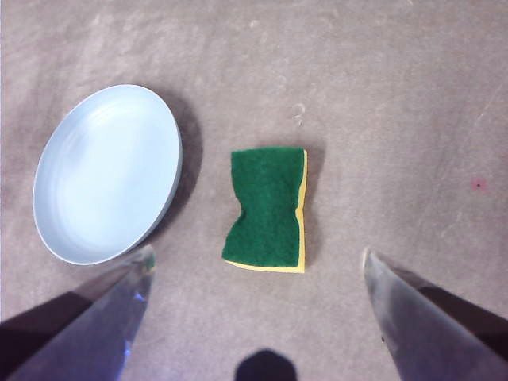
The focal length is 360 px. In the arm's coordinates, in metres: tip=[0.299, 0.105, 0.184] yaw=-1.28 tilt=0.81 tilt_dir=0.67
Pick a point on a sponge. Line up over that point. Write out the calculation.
Sponge: pixel (265, 241)
Where the gripper would land: (337, 296)
Gap right in the image ≈ -0.049 m
Gap up in the image ≈ 0.040 m
Image right, in the arm's axes = (cos(yaw), sin(yaw)) = (cos(-1.28), sin(-1.28)) = (0.287, -0.958)
Image up, in the arm's axes = (-sin(yaw), cos(yaw)) = (0.958, 0.287)
Move = gap right · image right + gap up · image up = -0.049 · (0.287, -0.958) + 0.040 · (0.958, 0.287) = (0.024, 0.058) m
New position = tip + move = (0.299, 0.105) + (0.024, 0.058) = (0.323, 0.163) m
Length of the move = √(0.024² + 0.058²) = 0.063 m
Lined up before the move (within 0.02 m)? 0.063 ≥ 0.02, so no
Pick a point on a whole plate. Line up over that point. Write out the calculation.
Whole plate: pixel (108, 174)
Where the gripper would land: (337, 296)
Gap right in the image ≈ -0.244 m
Gap up in the image ≈ 0.136 m
Image right, in the arm's axes = (cos(yaw), sin(yaw)) = (cos(-1.28), sin(-1.28)) = (0.287, -0.958)
Image up, in the arm's axes = (-sin(yaw), cos(yaw)) = (0.958, 0.287)
Move = gap right · image right + gap up · image up = -0.244 · (0.287, -0.958) + 0.136 · (0.958, 0.287) = (0.060, 0.273) m
New position = tip + move = (0.299, 0.105) + (0.060, 0.273) = (0.359, 0.378) m
Length of the move = √(0.060² + 0.273²) = 0.280 m
Lined up before the move (within 0.02 m)? 0.280 ≥ 0.02, so no
